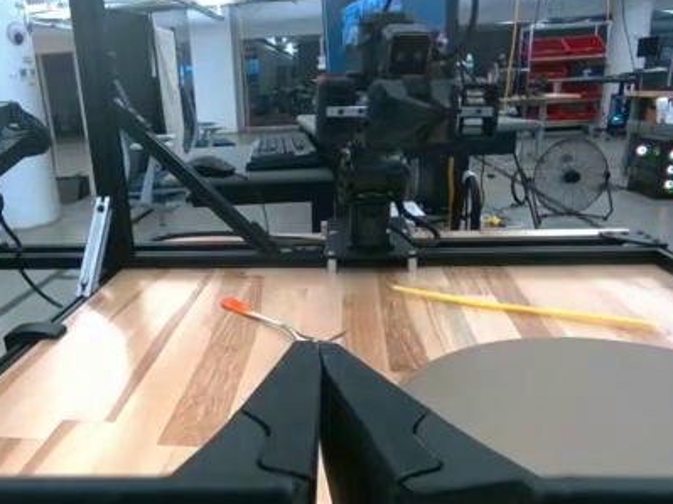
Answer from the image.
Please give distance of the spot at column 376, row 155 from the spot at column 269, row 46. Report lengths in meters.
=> 4.049m.
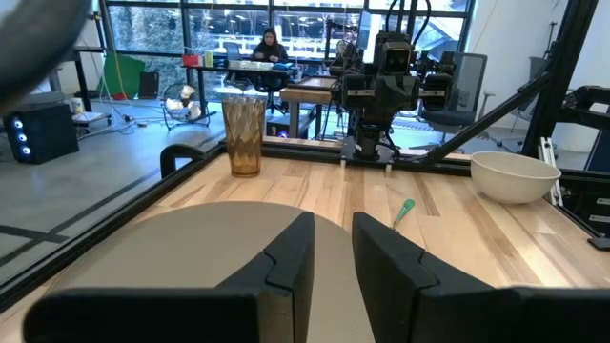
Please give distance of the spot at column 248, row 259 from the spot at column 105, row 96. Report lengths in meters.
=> 5.253m.
